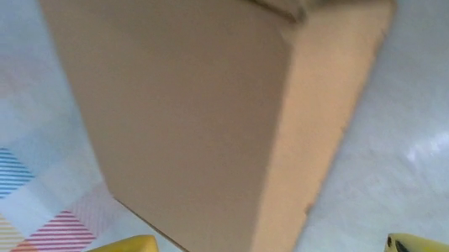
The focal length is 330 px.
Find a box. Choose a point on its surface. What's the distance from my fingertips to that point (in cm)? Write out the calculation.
Where the fingertips would meet: at (270, 251), depth ≈ 9.3 cm
Box: at (217, 49), depth ≈ 11.1 cm
Ahead = object depth - fingertip depth = 11.1 - 9.3 = 1.8 cm
Right of the fingertips ≈ -1.8 cm
Down from the fingertips ≈ -6.1 cm
Total distance = √(ahead² + right² + down²) = √(1.8² + (-1.8)² + (-6.1)²) = 6.6 cm
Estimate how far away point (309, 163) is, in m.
0.15
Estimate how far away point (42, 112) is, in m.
0.38
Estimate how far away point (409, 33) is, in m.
0.12
